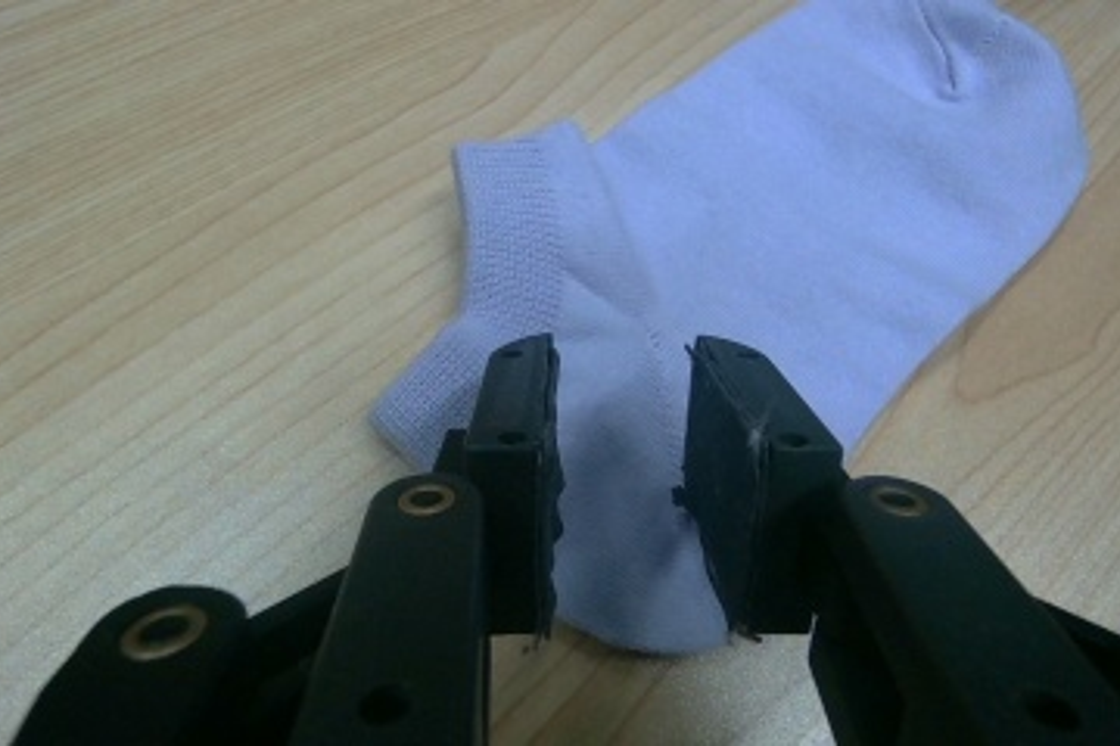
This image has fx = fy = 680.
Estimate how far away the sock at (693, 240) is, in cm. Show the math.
Actual size ~ 8.5 cm
Edges: (552, 128), (887, 395)
Size in the image = sqrt((887 - 552)**2 + (395 - 128)**2) = 428 px
Depth = focal length * actual size / size in the image = 680 * 8.5 / 428 = 13.5 cm
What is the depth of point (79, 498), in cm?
11.1
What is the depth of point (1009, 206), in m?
0.147
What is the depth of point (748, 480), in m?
0.076
